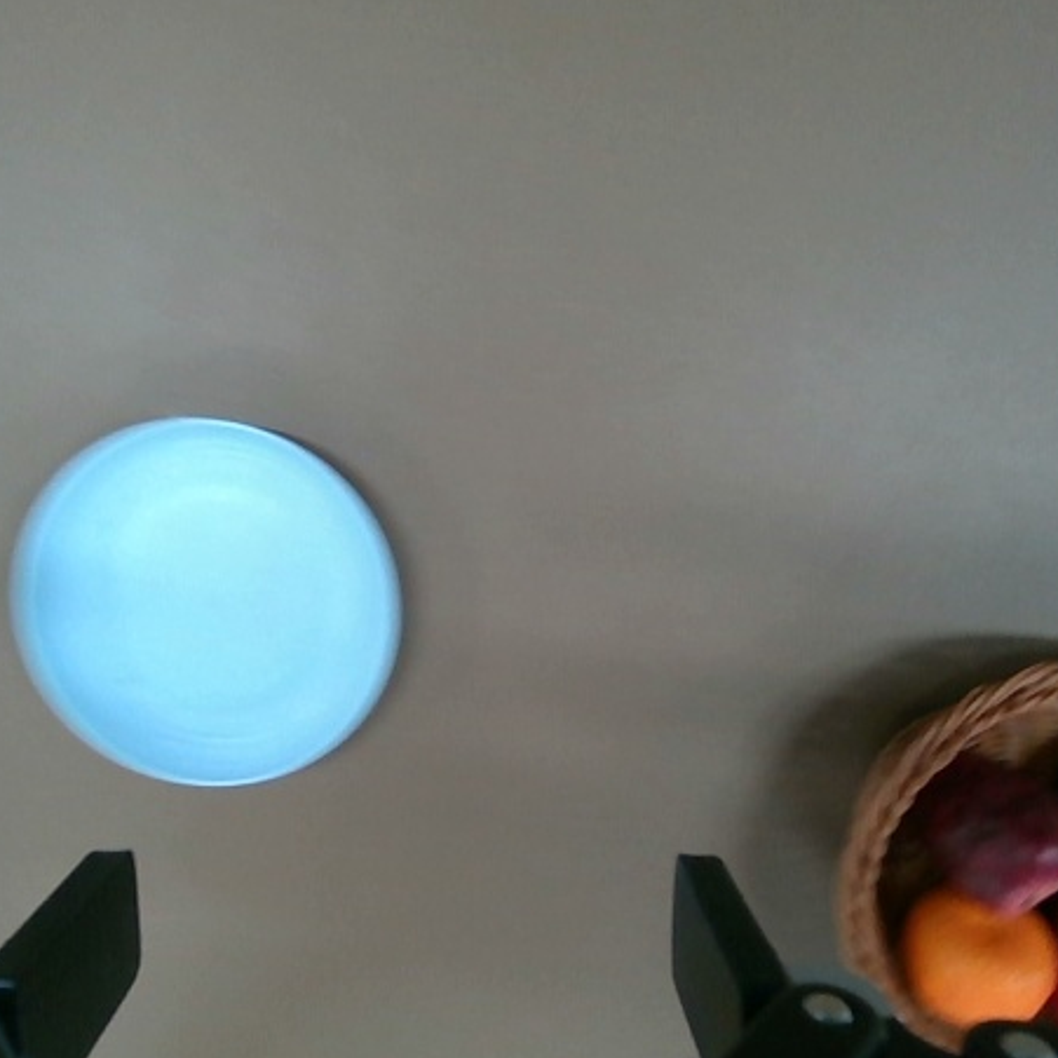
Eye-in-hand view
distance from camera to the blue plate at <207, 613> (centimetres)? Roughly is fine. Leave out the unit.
50
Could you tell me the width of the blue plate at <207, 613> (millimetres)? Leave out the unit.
202
